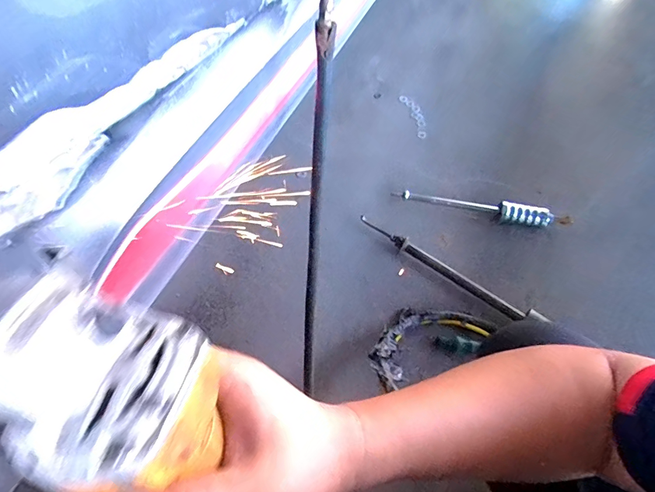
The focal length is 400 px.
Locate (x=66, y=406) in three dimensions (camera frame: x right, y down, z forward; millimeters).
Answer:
(-100, 61, 152)

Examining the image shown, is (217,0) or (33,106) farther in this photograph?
(217,0)

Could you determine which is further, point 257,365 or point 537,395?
point 537,395

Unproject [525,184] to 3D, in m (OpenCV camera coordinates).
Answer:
(0.796, -0.248, 1.607)

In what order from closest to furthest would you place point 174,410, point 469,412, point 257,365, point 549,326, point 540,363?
point 174,410 < point 257,365 < point 469,412 < point 540,363 < point 549,326

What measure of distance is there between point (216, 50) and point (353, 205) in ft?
2.063

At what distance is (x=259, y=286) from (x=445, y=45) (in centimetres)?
107.0

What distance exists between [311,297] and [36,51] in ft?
1.689

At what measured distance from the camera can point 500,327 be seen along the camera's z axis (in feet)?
2.490

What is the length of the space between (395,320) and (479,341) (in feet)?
0.516

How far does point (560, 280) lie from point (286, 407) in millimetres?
826

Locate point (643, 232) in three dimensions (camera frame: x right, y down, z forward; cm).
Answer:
(76.3, -3.3, 97.3)

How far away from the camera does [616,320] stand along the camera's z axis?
853mm

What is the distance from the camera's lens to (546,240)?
891 millimetres

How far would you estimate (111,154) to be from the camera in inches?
9.61

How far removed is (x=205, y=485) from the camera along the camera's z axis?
179 millimetres

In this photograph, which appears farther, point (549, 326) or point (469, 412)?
point (549, 326)

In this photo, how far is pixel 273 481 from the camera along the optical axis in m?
0.193

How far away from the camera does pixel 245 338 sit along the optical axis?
0.790 m

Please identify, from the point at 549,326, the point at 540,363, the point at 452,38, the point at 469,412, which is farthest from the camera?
the point at 452,38

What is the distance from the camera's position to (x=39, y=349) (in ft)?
0.476

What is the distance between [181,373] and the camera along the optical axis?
6.75 inches

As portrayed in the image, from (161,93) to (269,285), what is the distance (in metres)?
0.584
